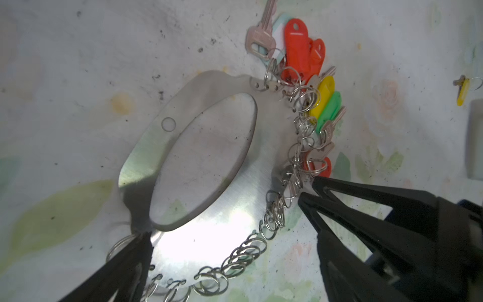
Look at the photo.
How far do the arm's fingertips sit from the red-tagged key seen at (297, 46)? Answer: 15 centimetres
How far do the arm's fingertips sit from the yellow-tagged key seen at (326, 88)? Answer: 15 centimetres
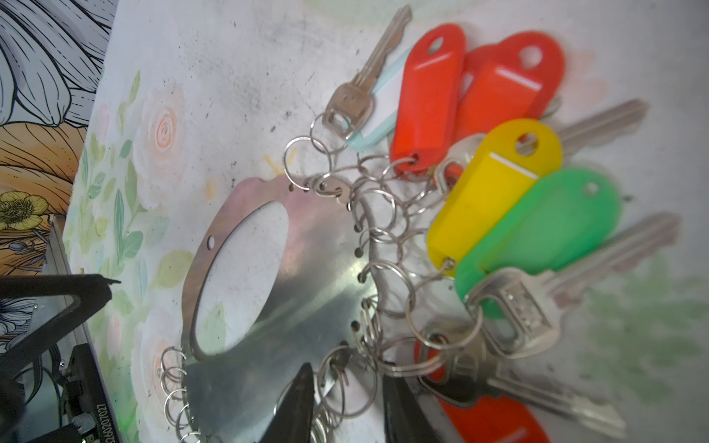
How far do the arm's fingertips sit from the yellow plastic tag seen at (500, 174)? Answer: 8 centimetres
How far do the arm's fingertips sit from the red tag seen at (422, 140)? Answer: 8 centimetres
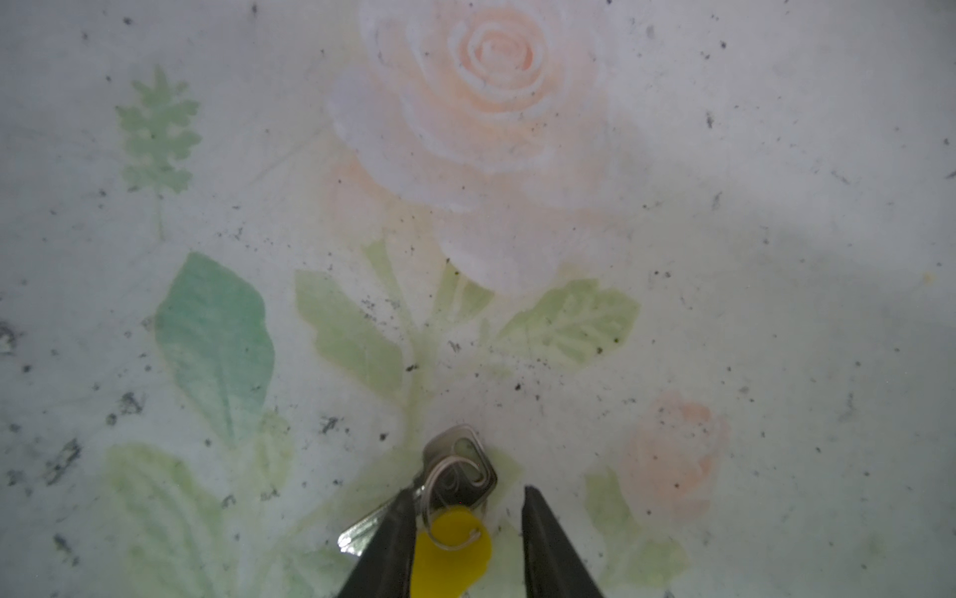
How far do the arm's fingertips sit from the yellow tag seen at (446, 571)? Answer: 2 centimetres
